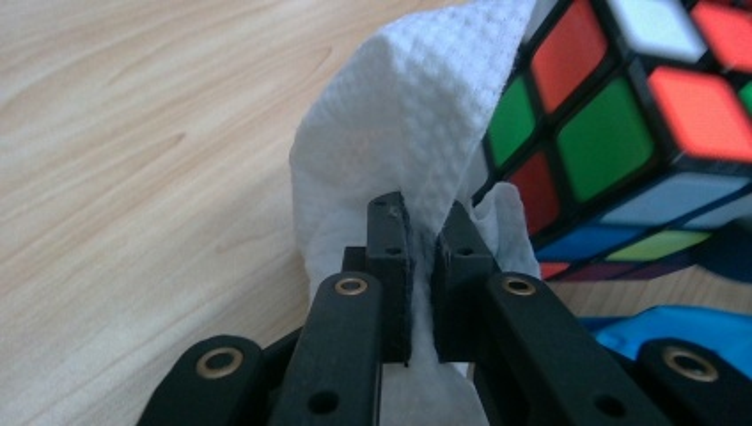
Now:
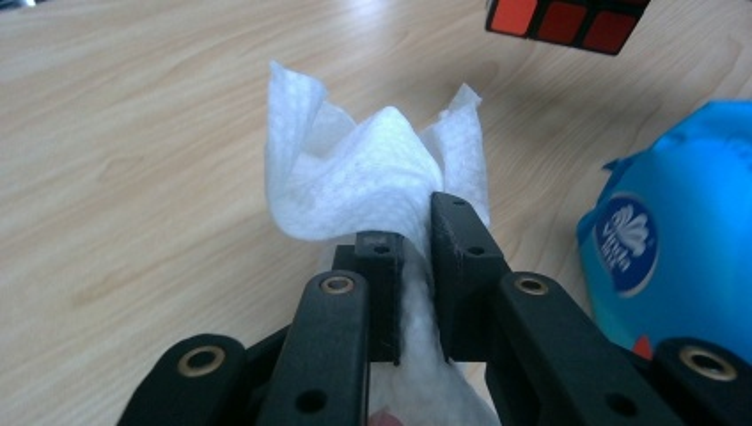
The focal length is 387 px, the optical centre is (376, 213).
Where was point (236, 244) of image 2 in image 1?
[100, 402]
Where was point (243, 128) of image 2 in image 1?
[111, 210]
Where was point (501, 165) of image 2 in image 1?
hidden
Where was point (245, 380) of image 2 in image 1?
on the gripper
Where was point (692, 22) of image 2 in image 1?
hidden
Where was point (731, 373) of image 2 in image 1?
on the gripper
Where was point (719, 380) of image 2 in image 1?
on the gripper
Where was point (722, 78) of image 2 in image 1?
hidden
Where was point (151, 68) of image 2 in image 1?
out of view
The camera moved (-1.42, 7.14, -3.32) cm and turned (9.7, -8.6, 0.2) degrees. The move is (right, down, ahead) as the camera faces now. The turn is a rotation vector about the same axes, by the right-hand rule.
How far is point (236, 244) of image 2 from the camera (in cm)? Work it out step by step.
In image 1: (100, 402)
Lens distortion: small
With the camera's turn undone = (100, 402) rotated by (-9.7, 8.6, -0.2) degrees = (159, 469)
Parallax in y = 469 - 244 = 225 px
Pixels from centre = 469 - 213 = 256 px
Depth = (focal length * move down - pixels from centre * move ahead) / parallax = (387 * 7.14 - 256 * (-3.32)) / 225 = (2763.18 - (-849.92)) / 225 = 3613.1 / 225 = 16.1 cm
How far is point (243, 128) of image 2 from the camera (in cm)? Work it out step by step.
In image 1: (111, 210)
Lens distortion: small
With the camera's turn undone = (111, 210) rotated by (-9.7, 8.6, -0.2) degrees = (186, 274)
Parallax in y = 274 - 128 = 146 px
Pixels from centre = 274 - 213 = 61 px
Depth = (focal length * move down - pixels from centre * move ahead) / parallax = (387 * 7.14 - 61 * (-3.32)) / 146 = (2763.18 - (-202.52)) / 146 = 2965.7 / 146 = 20.3 cm
